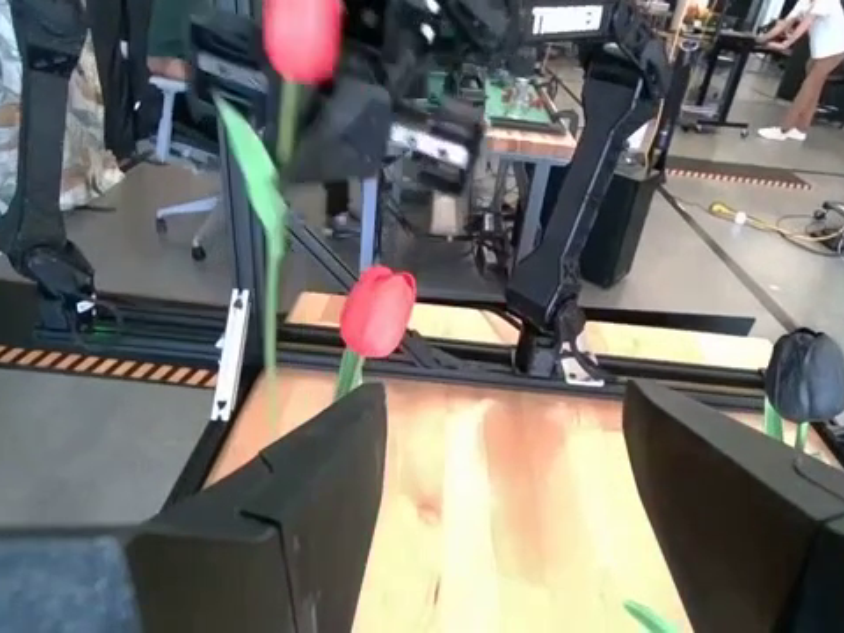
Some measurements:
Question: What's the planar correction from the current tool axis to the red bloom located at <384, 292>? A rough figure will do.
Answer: 4 cm left, 4 cm down.

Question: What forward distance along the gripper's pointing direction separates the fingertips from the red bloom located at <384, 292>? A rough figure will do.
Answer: Approx. 18 cm.

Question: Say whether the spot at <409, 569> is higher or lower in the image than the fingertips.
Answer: Lower.

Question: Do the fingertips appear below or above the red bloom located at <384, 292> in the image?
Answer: Below.

